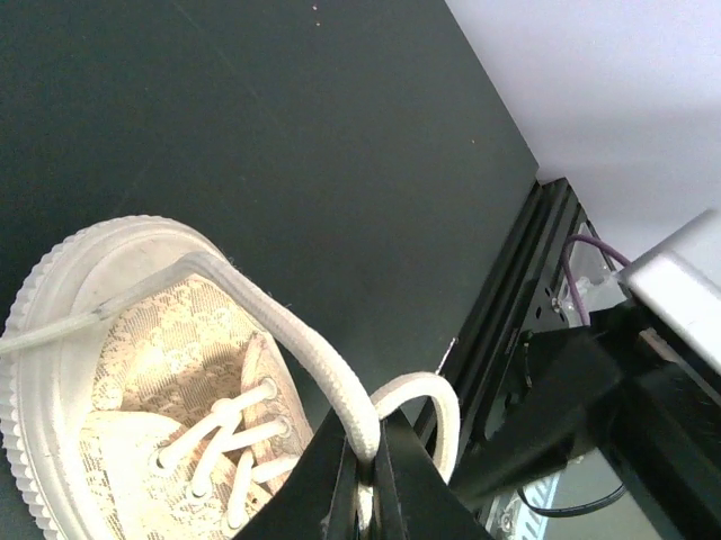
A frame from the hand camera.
### On a mirror-reversed display of this view, which side of the ribbed white sole @ (18, 461) would the shoe @ (153, 424) show up on, left or right?
Left.

### If the arm is centered on the shoe @ (153, 424) and needs to be centered on the ribbed white sole @ (18, 461), does it move left or right in the camera view?
Left.

